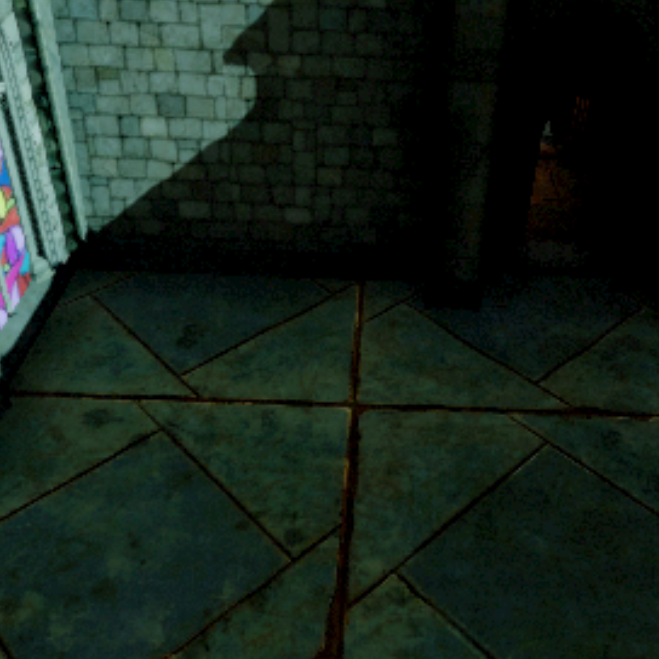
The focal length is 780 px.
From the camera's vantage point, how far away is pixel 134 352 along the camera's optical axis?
385 inches

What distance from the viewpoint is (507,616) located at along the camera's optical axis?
23.3 feet

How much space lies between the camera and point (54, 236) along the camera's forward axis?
10.6 meters

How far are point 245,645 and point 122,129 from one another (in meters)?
6.40

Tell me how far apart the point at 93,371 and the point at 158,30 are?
4.16 meters

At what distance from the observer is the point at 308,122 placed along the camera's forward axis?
9.82 m

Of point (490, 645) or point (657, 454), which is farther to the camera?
point (657, 454)

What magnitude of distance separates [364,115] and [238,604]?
582 cm

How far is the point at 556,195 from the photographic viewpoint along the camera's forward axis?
12539 millimetres

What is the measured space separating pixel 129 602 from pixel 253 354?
327 centimetres

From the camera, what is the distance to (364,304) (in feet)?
34.4

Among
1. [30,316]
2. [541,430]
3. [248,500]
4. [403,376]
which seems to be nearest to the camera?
[248,500]

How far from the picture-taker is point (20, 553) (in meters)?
7.73

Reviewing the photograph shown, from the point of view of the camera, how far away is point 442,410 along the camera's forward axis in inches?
354

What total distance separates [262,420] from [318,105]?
396 cm

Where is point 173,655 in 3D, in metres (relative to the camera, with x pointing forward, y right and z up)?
(6.96, -1.24, -2.63)

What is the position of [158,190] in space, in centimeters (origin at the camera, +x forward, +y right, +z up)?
(1057, -226, 194)

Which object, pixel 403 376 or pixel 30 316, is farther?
pixel 30 316

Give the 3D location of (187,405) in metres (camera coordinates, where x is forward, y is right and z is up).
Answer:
(9.11, -1.55, -0.80)

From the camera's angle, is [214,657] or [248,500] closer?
[214,657]

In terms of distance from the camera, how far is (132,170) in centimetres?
1044

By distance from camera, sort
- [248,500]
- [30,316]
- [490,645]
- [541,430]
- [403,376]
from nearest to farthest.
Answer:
[490,645]
[248,500]
[541,430]
[403,376]
[30,316]

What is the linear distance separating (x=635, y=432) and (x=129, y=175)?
7150mm
